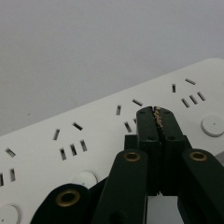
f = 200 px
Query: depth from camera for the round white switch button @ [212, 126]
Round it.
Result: Approximately 12 centimeters
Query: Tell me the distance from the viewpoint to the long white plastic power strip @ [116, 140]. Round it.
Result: Approximately 12 centimeters
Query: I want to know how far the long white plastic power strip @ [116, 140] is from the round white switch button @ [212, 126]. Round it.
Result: Approximately 6 centimeters
